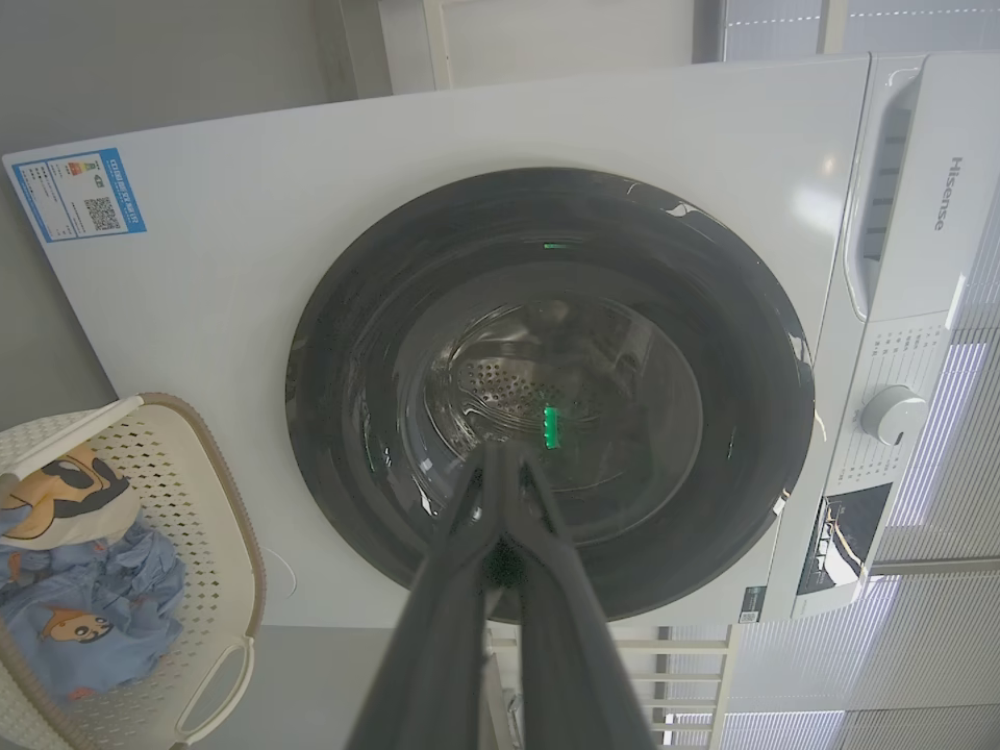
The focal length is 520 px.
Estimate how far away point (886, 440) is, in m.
0.482
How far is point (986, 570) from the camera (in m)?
1.966
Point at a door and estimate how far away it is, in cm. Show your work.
Position in the image: (369, 345)
Opposite edges: (291, 345), (808, 427)
Size in the image = sqrt((808 - 291)^2 + (427 - 345)^2) = 523 px
Actual size ≈ 46.3 cm
Depth = focal length * actual size / size in the image = 520 * 46.3 / 523 = 46.0 cm
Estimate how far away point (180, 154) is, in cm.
40.6
